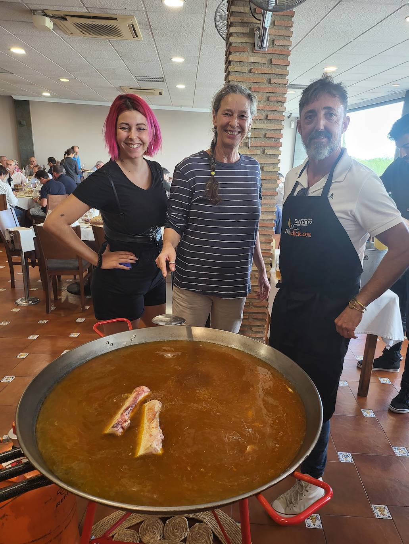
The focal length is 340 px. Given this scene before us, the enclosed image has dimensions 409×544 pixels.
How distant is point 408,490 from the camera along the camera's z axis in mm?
1839

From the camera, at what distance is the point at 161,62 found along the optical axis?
21.5 ft

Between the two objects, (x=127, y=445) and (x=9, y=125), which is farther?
(x=9, y=125)

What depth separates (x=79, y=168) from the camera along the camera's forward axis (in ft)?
34.9

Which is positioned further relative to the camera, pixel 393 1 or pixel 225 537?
pixel 393 1

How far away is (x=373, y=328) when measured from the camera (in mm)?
2395

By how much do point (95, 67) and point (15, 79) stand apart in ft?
10.5

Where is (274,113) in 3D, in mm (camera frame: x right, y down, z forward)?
(636, -1443, 3037)

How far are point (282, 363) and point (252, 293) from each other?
1.99 meters

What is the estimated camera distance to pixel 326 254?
1.43m

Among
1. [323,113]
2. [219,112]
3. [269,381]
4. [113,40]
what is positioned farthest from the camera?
[113,40]

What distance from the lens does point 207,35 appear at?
4.92 metres

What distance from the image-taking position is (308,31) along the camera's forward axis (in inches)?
185

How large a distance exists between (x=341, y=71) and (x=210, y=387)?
25.0 ft

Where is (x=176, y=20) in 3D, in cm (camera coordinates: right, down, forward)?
(-37, -335, 446)

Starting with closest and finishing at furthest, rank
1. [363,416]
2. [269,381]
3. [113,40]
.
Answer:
[269,381] < [363,416] < [113,40]

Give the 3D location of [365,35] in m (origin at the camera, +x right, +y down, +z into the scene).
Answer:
(2.32, -3.41, 4.82)

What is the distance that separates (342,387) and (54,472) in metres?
2.48

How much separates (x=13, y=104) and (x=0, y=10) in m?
9.09

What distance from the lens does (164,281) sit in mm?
2082

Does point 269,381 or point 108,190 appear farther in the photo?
point 108,190

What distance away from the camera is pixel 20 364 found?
2955mm

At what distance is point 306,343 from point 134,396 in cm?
82
